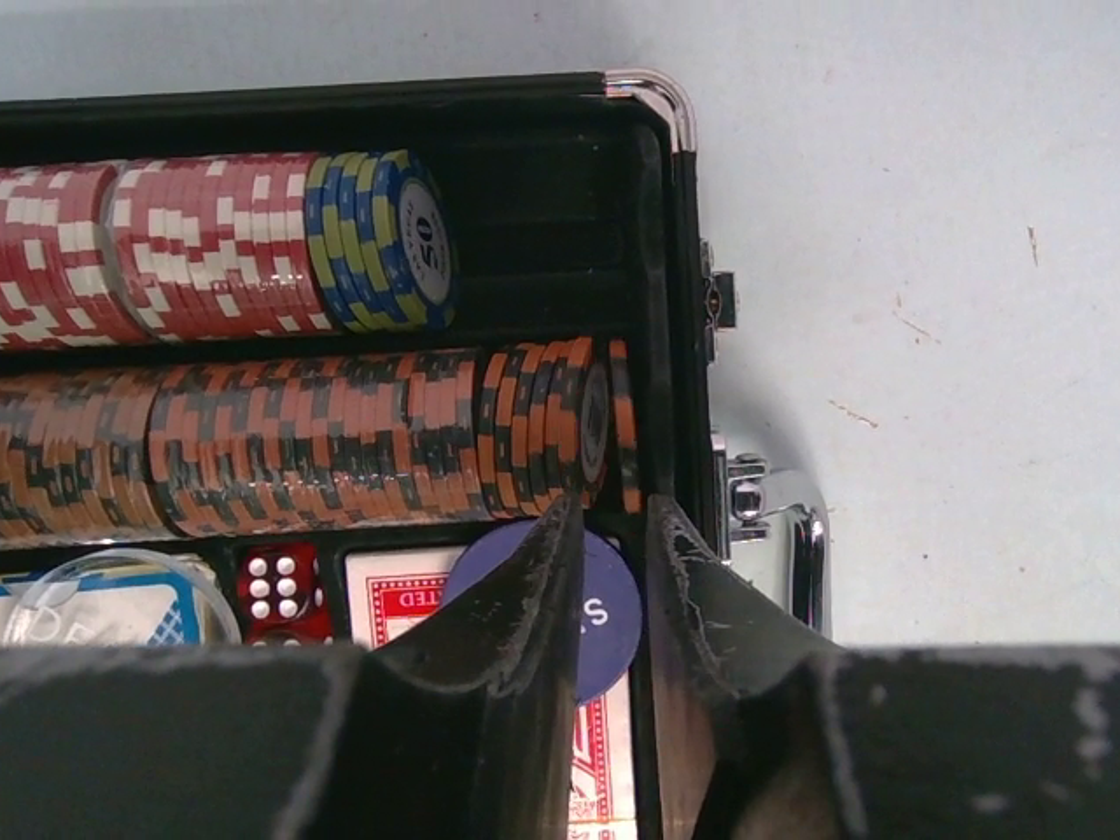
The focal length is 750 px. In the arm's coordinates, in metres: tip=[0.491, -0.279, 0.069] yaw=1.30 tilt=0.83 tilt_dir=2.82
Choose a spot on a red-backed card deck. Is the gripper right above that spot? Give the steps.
Red-backed card deck: at (392, 581)
Where the gripper would land: (609, 496)
Error right in the picture ≈ -0.051 m
Error up in the picture ≈ -0.021 m
Picture right, in the arm's axes = (cos(yaw), sin(yaw)) = (cos(1.30), sin(1.30)) = (0.267, 0.964)
Picture up, in the arm's axes = (-sin(yaw), cos(yaw)) = (-0.964, 0.267)
Move = error right · picture right + error up · picture up = -0.051 · (0.267, 0.964) + (-0.021) · (-0.964, 0.267) = (0.007, -0.055) m
Goal = tip + move = (0.491, -0.279) + (0.007, -0.055) = (0.498, -0.334) m
Distance to move = √(0.007² + (-0.055)²) = 0.055 m
Lined up (within 0.02 m)? 0.055 ≥ 0.02, so no
